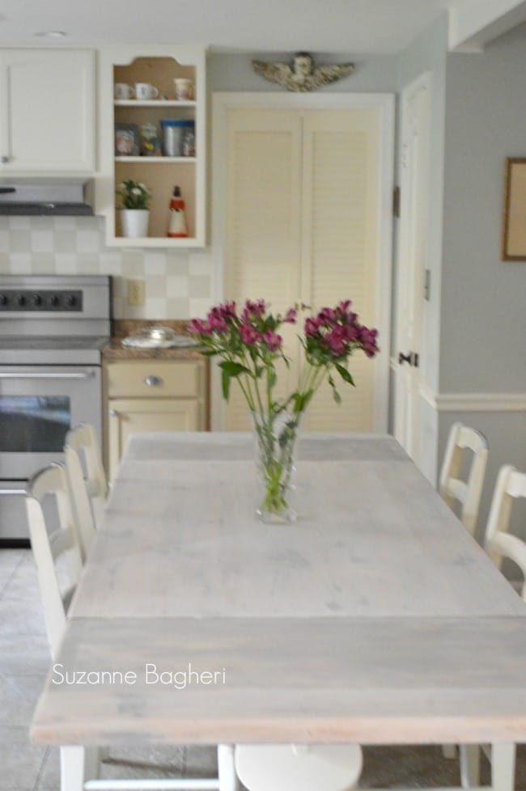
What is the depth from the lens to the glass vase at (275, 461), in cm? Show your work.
Edge pixels: (279, 414), (274, 523)
Physical size across the view: about 25.7 cm
Size in pixels = sqrt((279 - 274)^2 + (523 - 414)^2) = 109 px
Focal length: about 1040 px
Distance = focal length * physical size / size in pixels = 1040 * 25.7 / 109 = 245.2 cm
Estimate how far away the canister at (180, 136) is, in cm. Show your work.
Edge pixels: (177, 120), (177, 157)
Physical size across the view: about 17.2 cm
Size in pixels = 157 - 120 = 37 px
Distance = focal length * physical size / size in pixels = 1040 * 17.2 / 37 = 483.5 cm
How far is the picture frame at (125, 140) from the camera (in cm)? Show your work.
Edge pixels: (127, 124), (127, 156)
Physical size across the view: about 15.1 cm
Size in pixels = 156 - 124 = 32 px
Distance = focal length * physical size / size in pixels = 1040 * 15.1 / 32 = 490.8 cm
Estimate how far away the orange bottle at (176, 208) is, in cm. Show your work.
Edge pixels: (177, 185), (177, 238)
Physical size across the view: about 24.8 cm
Size in pixels = 238 - 185 = 53 px
Distance = focal length * physical size / size in pixels = 1040 * 24.8 / 53 = 486.6 cm
